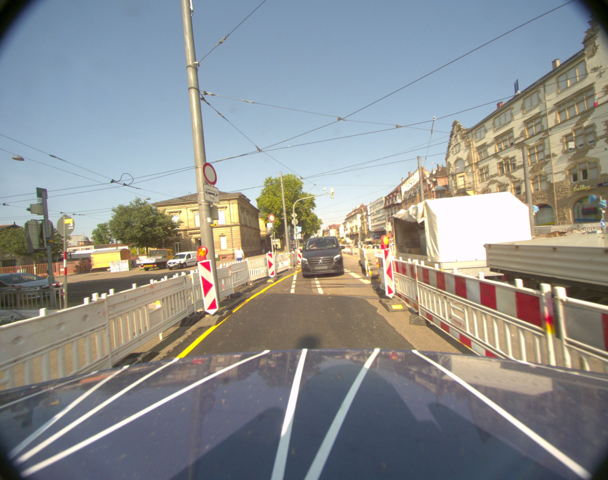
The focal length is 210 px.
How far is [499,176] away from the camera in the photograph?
1277 inches

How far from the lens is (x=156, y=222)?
2718 centimetres

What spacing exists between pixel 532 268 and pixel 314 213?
43.7 m

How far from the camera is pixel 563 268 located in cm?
259

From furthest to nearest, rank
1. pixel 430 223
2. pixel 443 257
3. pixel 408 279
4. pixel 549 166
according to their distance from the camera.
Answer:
pixel 549 166, pixel 430 223, pixel 443 257, pixel 408 279

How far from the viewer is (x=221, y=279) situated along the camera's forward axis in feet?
21.2

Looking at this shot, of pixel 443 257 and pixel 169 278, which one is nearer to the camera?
pixel 443 257

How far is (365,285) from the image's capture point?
25.7ft

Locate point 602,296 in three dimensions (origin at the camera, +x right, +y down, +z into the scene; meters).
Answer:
(3.15, 0.57, 2.26)

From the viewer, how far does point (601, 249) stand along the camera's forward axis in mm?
3732

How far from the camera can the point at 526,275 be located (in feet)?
9.90

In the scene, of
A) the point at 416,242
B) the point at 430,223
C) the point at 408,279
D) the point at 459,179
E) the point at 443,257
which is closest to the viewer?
the point at 408,279

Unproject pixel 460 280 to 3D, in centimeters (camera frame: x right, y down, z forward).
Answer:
(392, 96, 540)

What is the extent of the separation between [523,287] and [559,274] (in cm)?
49

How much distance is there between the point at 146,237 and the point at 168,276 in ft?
40.7

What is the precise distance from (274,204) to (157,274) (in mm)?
25989

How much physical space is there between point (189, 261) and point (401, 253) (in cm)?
2319

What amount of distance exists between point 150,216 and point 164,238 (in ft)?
10.9

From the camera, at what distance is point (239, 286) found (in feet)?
27.6

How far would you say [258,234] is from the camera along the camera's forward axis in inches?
1803

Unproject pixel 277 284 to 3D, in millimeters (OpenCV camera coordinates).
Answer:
(-1223, 1861, 9442)

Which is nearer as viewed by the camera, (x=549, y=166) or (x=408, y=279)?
(x=408, y=279)

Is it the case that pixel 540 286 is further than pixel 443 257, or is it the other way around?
pixel 443 257
